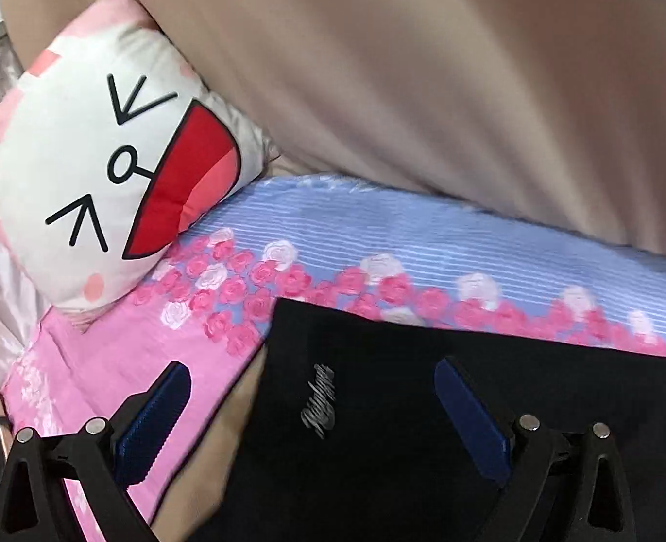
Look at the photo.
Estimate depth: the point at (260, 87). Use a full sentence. Relative to the camera, the point at (260, 87) sits at a depth of 254 mm.
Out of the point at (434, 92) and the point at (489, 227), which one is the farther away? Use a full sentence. From the camera's viewpoint, the farther of the point at (434, 92) and the point at (489, 227) is the point at (489, 227).
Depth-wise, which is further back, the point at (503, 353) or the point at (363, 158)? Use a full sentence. Between the point at (503, 353) and the point at (363, 158), the more distant from the lens is the point at (363, 158).
